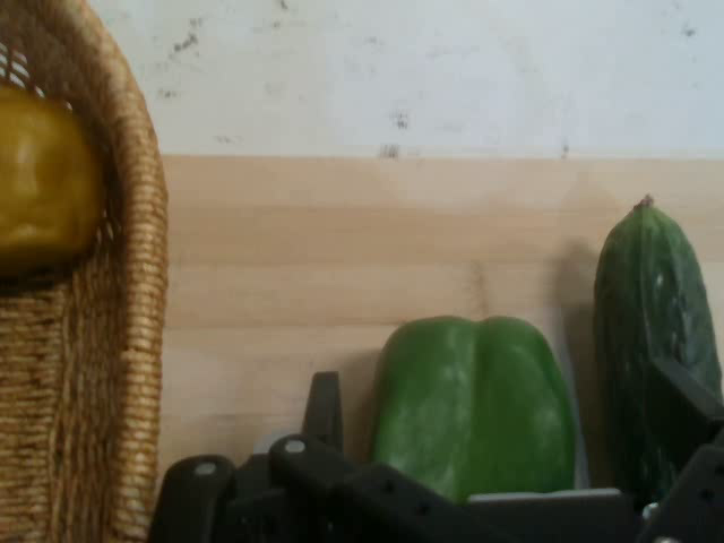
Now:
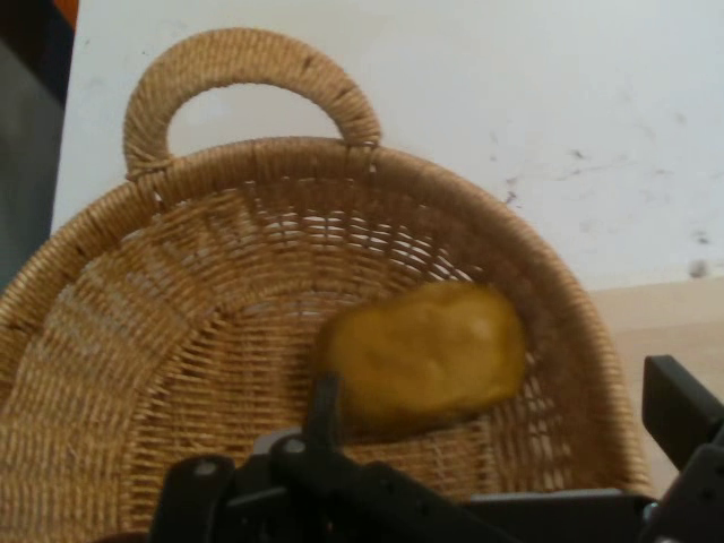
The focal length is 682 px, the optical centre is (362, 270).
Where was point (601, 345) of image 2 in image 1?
[140, 173]
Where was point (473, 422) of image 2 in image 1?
[44, 292]
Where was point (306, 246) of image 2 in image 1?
out of view
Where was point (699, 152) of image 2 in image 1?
[422, 26]
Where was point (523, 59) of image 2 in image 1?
out of view
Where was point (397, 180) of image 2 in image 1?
out of view
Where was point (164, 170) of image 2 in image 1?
out of view
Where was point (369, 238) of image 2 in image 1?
out of view
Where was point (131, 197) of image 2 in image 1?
out of view
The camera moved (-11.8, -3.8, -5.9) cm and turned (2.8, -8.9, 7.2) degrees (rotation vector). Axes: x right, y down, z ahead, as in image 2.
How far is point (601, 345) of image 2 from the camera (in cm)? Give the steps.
In image 1: (140, 173)
Lens distortion: small
Without the rotation = (140, 173) rotated by (-2.8, 8.9, -7.2) degrees = (245, 231)
Shift in x = 245 - 601 = -356 px
Pixels from centre = 245 - 362 = -117 px
Depth = (focal length * move right - pixels from centre * move ahead) / shift = (682 * (-11.8) - (-117) * (-5.9)) / (-356) = (-8047.6 - 690.3) / (-356) = -8737.9 / (-356) = 24.5 cm
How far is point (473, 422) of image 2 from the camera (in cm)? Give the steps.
In image 1: (44, 292)
Lens distortion: small
Without the rotation = (44, 292) rotated by (-2.8, 8.9, -7.2) degrees = (171, 354)
Shift in x = 171 - 473 = -302 px
Pixels from centre = 171 - 362 = -191 px
Depth = (focal length * move right - pixels from centre * move ahead) / shift = (682 * (-11.8) - (-191) * (-5.9)) / (-302) = (-8047.6 - 1126.9) / (-302) = -9174.5 / (-302) = 30.4 cm
